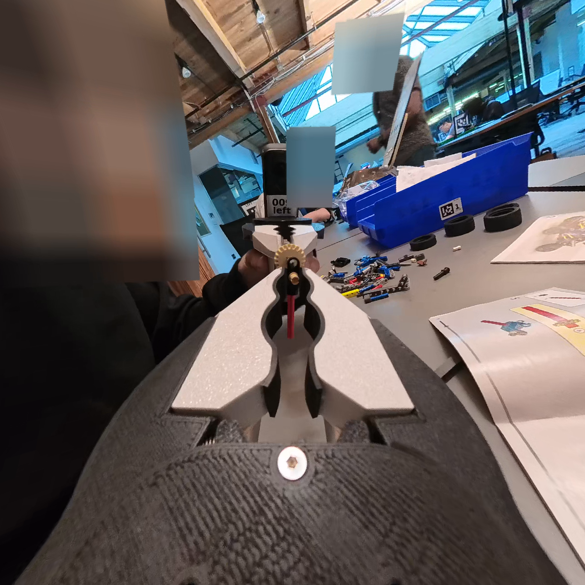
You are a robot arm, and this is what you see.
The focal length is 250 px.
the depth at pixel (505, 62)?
411.9 cm.
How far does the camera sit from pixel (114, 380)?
27.5 cm.
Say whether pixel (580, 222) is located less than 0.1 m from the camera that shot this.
No.
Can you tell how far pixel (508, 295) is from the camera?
23.7 cm.
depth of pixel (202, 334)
8.6 cm.
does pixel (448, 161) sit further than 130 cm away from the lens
No.
